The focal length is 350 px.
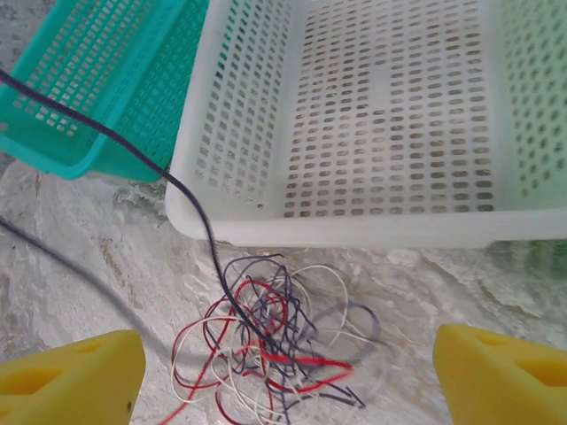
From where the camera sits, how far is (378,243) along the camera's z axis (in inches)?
6.93

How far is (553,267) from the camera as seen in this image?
0.227 metres

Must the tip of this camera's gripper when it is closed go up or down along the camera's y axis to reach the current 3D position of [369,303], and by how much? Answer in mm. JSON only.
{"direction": "down", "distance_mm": 35}

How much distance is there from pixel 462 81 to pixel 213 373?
33.0 centimetres

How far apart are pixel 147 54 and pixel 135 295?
24.3 centimetres

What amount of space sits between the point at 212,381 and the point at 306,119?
258 millimetres

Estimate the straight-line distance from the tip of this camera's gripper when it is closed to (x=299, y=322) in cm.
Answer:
20.0

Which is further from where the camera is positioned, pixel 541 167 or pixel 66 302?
pixel 66 302

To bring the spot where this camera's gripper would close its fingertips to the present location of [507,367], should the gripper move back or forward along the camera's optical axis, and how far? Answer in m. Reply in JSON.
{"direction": "back", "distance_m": 0.026}

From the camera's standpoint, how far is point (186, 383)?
0.309 meters

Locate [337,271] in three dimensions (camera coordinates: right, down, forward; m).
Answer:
(0.043, 0.049, 0.287)

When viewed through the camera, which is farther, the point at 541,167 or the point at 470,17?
the point at 470,17

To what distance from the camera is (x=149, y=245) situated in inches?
15.15

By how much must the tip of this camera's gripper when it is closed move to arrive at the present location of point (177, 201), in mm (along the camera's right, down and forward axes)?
(-76, -43, 150)

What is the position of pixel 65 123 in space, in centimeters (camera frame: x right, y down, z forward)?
(-31.2, -12.7, 48.7)

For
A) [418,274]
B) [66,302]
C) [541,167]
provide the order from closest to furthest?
[541,167], [418,274], [66,302]

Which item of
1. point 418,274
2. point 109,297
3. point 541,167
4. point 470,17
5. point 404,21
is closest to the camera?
point 541,167

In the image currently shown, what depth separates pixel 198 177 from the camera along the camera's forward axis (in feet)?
0.876

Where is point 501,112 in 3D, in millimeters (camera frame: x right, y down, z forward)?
(167, -77, 264)

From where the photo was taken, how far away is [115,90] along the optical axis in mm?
516

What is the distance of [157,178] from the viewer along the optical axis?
408 millimetres

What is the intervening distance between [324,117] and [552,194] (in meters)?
0.201

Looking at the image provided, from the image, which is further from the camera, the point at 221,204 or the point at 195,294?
the point at 195,294

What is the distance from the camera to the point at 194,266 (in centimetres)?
35.0

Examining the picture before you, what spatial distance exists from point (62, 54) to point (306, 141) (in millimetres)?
380

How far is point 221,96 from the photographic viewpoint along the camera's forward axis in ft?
0.963

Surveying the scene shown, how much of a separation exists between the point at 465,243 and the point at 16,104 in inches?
21.24
